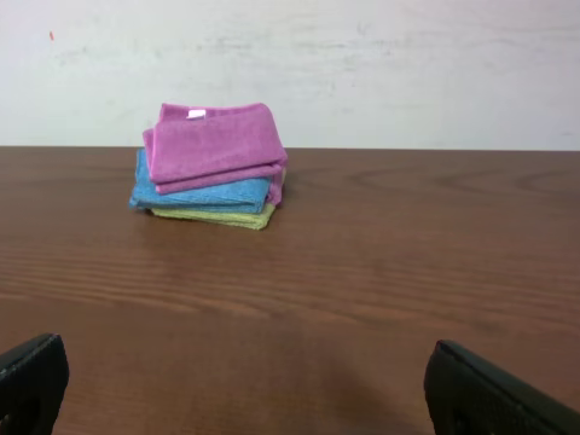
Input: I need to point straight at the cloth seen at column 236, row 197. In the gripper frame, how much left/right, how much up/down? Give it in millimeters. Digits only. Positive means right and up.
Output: -7, -88
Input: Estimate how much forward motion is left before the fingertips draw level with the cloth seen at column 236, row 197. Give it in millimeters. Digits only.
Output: 306
